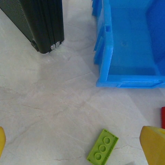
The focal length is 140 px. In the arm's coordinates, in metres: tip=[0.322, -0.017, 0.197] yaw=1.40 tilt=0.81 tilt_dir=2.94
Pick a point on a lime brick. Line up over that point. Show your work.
Lime brick: at (102, 151)
Where the gripper would land: (69, 133)
Error right in the image ≈ 0.060 m
Error up in the image ≈ -0.033 m
Image right, in the arm's axes = (cos(yaw), sin(yaw)) = (cos(1.40), sin(1.40)) = (0.170, 0.985)
Image up, in the arm's axes = (-sin(yaw), cos(yaw)) = (-0.985, 0.170)
Move = error right × image right + error up × image up = 0.060 × (0.170, 0.985) + (-0.033) × (-0.985, 0.170) = (0.043, 0.053) m
Goal = tip + move = (0.322, -0.017) + (0.043, 0.053) = (0.365, 0.036) m
Distance to move = √(0.043² + 0.053²) = 0.068 m
Lined up before moving (within 0.02 m)? 0.068 ≥ 0.02, so no
